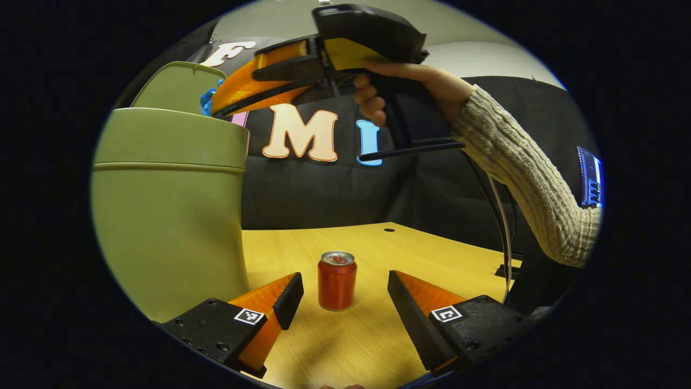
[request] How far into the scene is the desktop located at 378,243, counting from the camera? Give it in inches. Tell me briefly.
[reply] It's about 22.9 inches away.
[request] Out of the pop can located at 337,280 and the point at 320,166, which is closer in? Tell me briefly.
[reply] The pop can located at 337,280 is closer.
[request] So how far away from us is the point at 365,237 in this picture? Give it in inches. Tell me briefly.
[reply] Close to 25.4 inches.
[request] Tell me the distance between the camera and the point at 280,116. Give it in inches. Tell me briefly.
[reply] Its depth is about 24.4 inches.
